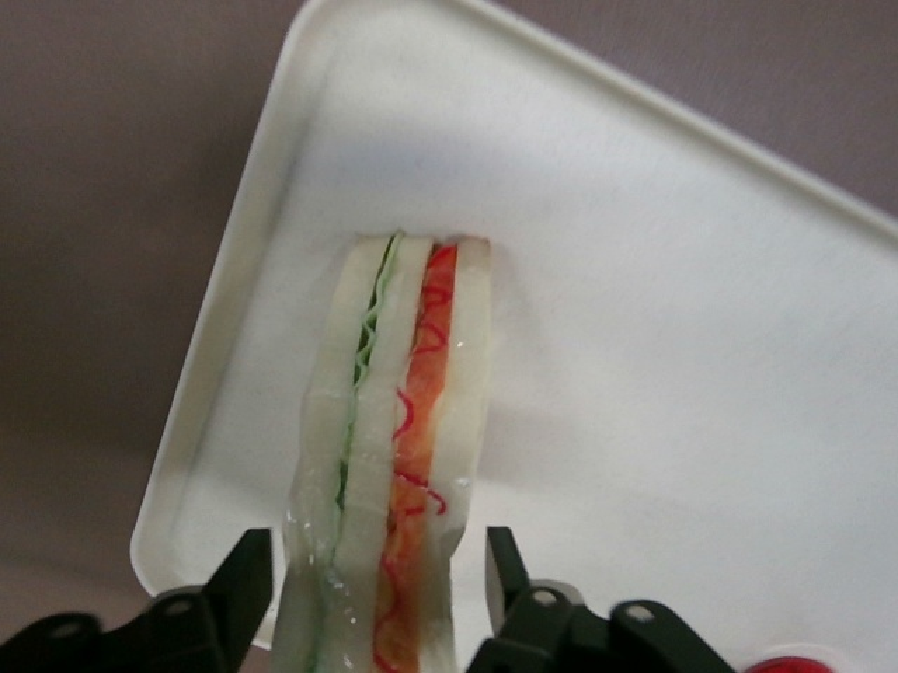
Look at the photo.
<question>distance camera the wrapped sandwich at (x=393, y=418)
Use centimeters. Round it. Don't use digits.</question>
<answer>fifteen centimetres</answer>
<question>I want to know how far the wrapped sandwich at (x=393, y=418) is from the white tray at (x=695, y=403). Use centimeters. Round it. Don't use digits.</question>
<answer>twelve centimetres</answer>
